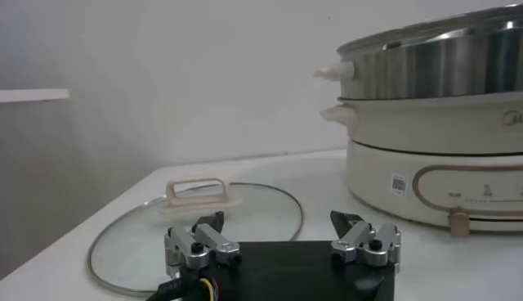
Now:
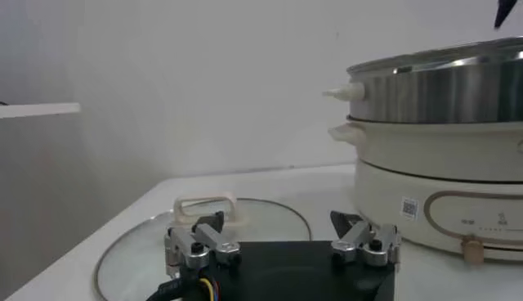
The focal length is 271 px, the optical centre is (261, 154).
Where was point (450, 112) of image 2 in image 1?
[439, 86]
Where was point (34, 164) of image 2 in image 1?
[26, 154]
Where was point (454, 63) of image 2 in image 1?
[442, 36]
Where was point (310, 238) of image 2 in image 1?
[302, 219]
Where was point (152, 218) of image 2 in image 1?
[145, 204]
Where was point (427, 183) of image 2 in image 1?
[416, 159]
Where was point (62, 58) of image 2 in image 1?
[49, 45]
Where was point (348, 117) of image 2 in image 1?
[339, 98]
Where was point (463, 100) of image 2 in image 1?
[451, 73]
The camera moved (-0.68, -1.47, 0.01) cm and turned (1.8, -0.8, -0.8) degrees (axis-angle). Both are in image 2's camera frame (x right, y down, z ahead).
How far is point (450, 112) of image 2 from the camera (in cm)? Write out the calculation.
In image 1: (439, 86)
Lens distortion: small
With the camera's turn undone = (439, 86) rotated by (-1.8, 0.8, 0.8) degrees = (444, 97)
Parallax in y = 97 - 112 = -15 px
Pixels from centre = 97 - 154 = -57 px
Depth = (focal length × move down - pixels from centre × move ahead) / parallax = (271 × (-1.47) - (-57) × 0.01) / (-15) = (-398.37 - (-0.57)) / (-15) = -397.8 / (-15) = 26.5 cm
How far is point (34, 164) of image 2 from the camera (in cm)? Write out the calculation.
In image 1: (26, 154)
Lens distortion: small
With the camera's turn undone = (26, 154) rotated by (-1.8, 0.8, 0.8) degrees = (32, 159)
Parallax in y = 159 - 164 = -5 px, too small to triangulate
Depth by eye ≈ 80.1 cm
